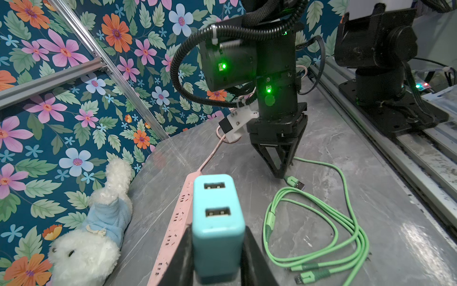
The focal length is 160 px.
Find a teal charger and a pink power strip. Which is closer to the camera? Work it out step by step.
Teal charger: at (218, 222), depth ≈ 8.2 cm
Pink power strip: at (181, 217), depth ≈ 32.3 cm
Depths: 8.2 < 32.3
Closer to the camera: teal charger
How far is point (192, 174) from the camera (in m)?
0.421
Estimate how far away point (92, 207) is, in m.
0.378
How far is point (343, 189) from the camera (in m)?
0.241
